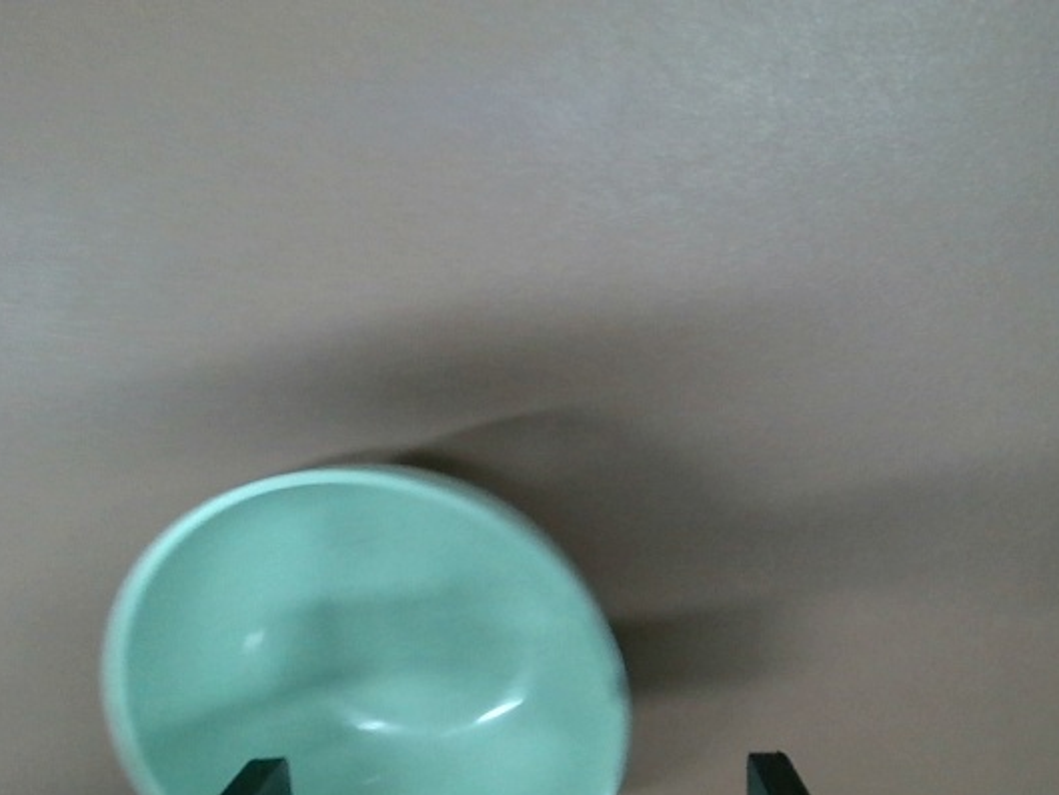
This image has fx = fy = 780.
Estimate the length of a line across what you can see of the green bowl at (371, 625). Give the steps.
Real size ≈ 14.2 cm
Opposite edges: (105, 696), (627, 696)
Size in pixels = 627 − 105 = 522 px
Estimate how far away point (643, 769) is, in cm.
25.9
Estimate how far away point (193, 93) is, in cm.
20.4
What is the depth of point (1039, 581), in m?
0.230
